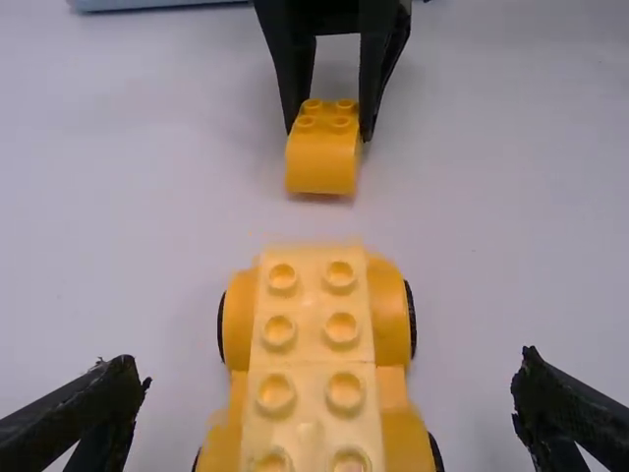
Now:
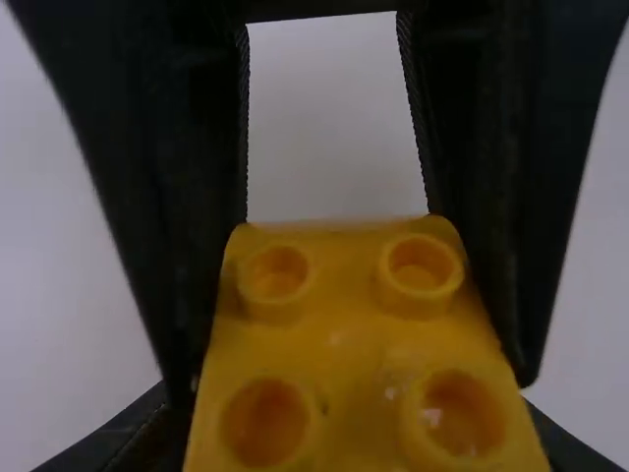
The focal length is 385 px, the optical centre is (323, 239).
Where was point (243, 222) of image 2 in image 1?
moved
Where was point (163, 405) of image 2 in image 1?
on the gripper
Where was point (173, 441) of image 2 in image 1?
on the gripper
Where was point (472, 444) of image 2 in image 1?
on the gripper
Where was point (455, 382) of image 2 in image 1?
on the gripper
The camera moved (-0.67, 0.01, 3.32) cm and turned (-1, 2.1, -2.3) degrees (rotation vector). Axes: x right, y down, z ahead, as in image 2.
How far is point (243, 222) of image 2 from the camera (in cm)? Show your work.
Match in image 1: it moved, so can't triangulate
Depth by eye ≈ 6.9 cm
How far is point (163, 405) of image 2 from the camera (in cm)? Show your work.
Match in image 1: it moves with the camera, so can't triangulate
Depth by eye ≈ 6.6 cm
